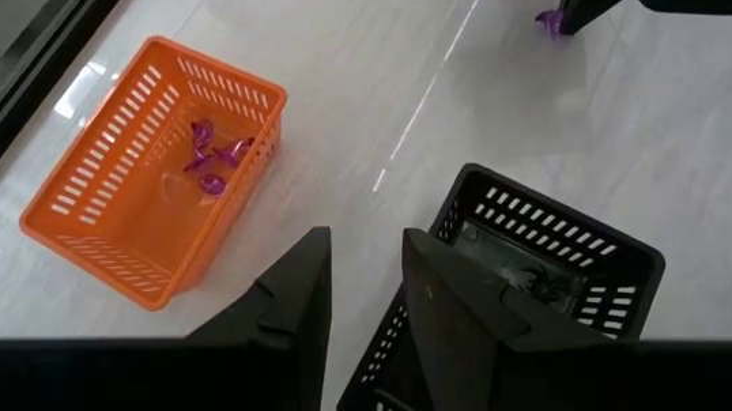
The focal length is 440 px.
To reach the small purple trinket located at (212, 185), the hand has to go left.
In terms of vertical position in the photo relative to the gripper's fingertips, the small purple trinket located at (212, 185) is further up.
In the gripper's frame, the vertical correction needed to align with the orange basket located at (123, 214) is 84 mm down.
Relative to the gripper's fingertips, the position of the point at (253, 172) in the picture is higher.
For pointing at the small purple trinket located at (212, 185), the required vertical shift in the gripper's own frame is down.
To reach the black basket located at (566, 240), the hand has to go right.
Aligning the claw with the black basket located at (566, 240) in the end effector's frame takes 129 mm right and 70 mm down.
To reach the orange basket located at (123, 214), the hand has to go left.
